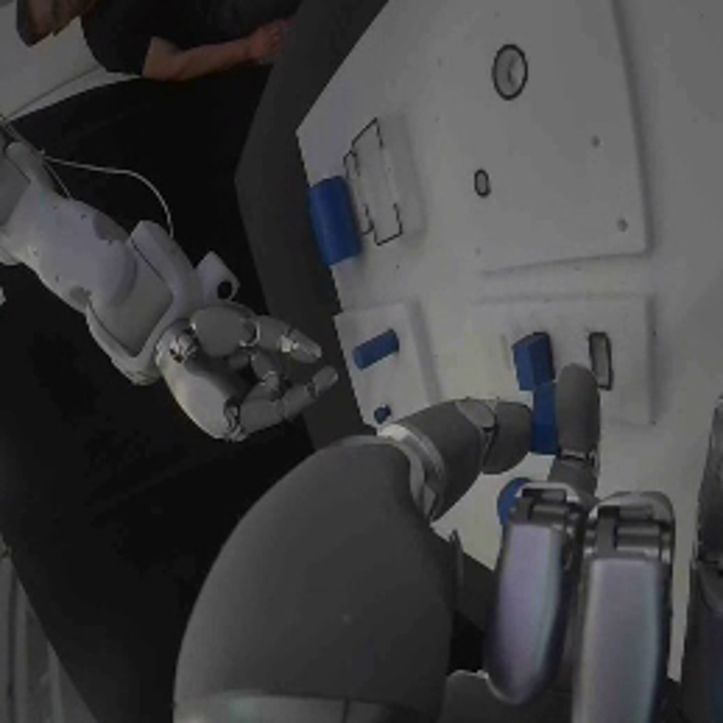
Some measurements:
What's the distance to the board near (635, 205) from the camera position? -> Depth: 4.9 in.
Tell me how far into the scene point (406, 288) sits, measured from the camera. -> It's roughly 11.9 in from the lens.
what's the real distance the board near (635, 205) to point (235, 339) -> My estimate is 12.6 in.
please estimate depth for point (347, 121) -> 12.4 in or so.
Estimate depth: point (442, 157). -> Around 9.1 in.
